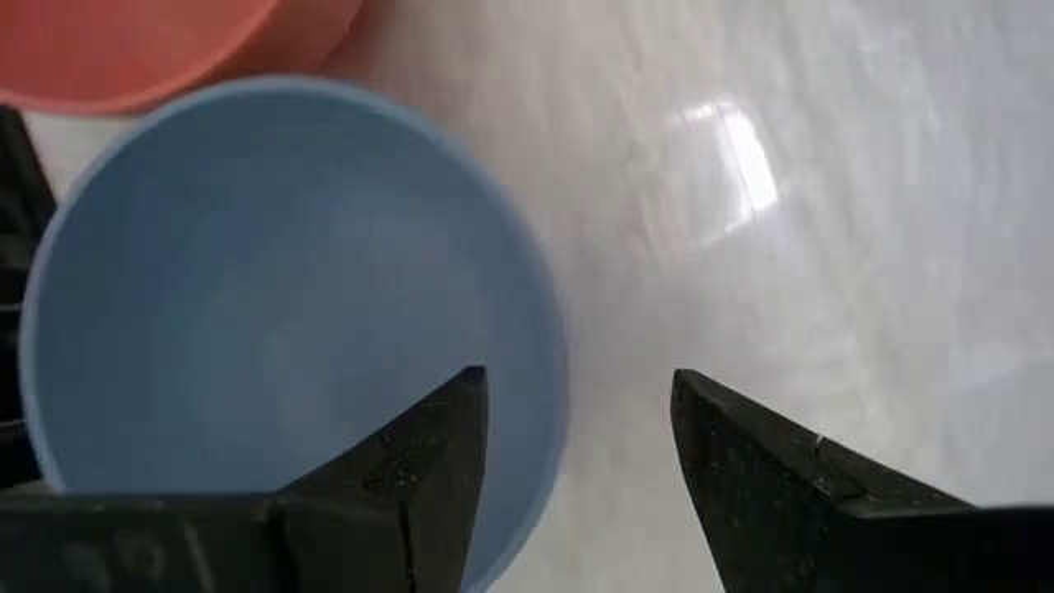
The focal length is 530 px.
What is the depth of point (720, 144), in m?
0.184
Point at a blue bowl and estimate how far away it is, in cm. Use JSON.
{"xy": [287, 266], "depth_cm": 18.8}
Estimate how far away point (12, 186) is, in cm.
21.7
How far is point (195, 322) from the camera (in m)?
0.177
